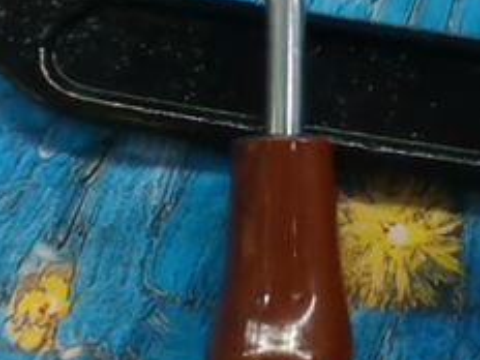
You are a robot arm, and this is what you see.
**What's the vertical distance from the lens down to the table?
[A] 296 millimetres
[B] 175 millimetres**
A

